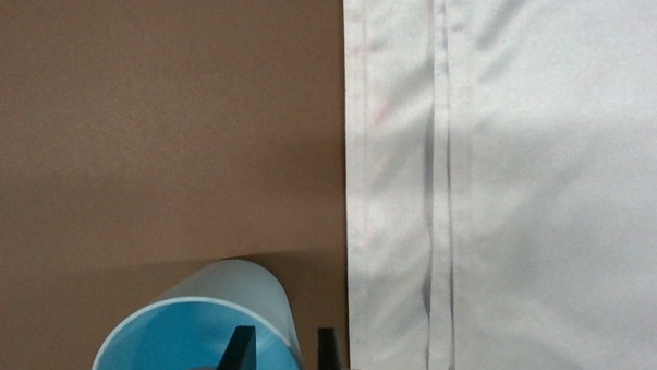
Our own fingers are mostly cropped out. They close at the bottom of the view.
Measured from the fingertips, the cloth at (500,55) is 0.178 meters away.
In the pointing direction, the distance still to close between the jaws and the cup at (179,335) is 0.049 meters.
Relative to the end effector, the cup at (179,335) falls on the left.
